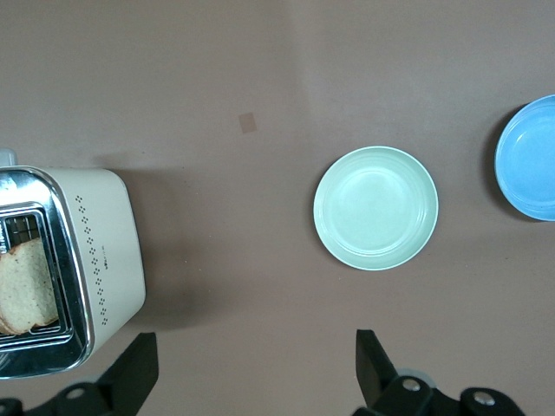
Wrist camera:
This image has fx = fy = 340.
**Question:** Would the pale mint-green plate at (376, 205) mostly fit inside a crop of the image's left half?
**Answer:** No.

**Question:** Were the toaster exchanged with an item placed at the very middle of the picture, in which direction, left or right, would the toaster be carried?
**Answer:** Right.

